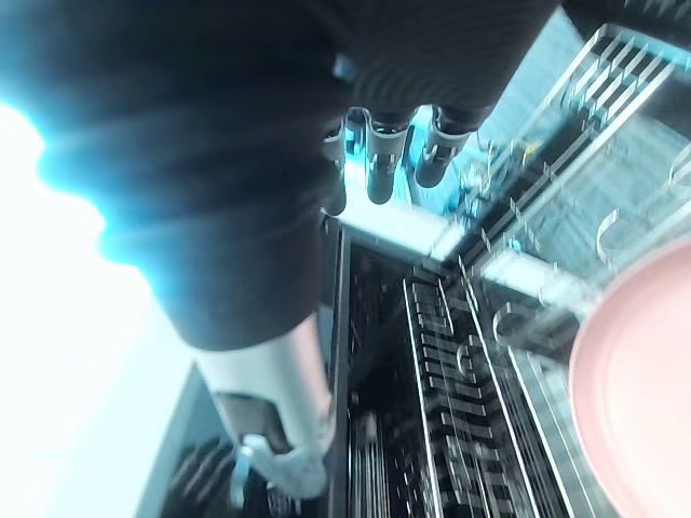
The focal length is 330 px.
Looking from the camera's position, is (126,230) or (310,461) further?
(310,461)

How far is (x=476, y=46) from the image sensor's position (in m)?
0.067

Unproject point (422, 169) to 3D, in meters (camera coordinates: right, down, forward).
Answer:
(0.041, -0.049, 0.155)

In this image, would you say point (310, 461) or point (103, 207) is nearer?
point (103, 207)

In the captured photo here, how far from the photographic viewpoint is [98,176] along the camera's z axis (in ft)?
0.161

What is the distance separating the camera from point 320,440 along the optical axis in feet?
0.311

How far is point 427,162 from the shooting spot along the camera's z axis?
0.484 ft

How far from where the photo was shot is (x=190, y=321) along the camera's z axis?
0.066 m

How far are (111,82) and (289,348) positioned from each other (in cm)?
5.5

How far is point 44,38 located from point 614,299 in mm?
341

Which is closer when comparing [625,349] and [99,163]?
[99,163]

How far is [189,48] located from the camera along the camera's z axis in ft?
0.133

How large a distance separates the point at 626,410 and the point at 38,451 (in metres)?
0.398

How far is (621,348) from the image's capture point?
0.257 meters

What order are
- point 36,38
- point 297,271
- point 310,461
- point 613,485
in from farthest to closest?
point 613,485 > point 310,461 > point 297,271 > point 36,38

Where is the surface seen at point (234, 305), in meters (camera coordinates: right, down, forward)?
(-0.020, 0.007, 0.064)

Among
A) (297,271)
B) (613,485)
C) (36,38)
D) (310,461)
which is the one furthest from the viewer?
(613,485)

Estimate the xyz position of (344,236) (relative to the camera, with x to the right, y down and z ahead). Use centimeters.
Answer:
(1.5, -6.0, 56.1)

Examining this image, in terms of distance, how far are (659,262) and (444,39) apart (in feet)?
0.935

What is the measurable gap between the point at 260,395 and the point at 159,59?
0.069 metres

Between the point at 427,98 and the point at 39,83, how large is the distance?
2.97 inches

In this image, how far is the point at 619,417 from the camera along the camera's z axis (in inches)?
9.67

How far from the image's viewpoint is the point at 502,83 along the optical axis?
0.267ft
